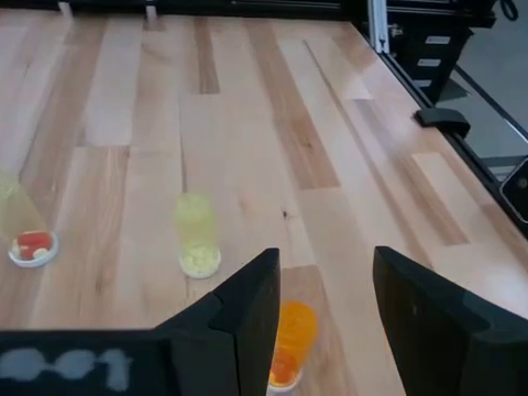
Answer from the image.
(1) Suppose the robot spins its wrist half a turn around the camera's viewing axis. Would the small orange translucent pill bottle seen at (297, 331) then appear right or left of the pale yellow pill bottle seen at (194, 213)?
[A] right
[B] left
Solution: [B]
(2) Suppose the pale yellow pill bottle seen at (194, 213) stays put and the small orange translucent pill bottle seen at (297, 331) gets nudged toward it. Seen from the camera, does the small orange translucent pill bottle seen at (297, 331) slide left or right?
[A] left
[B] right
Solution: [A]
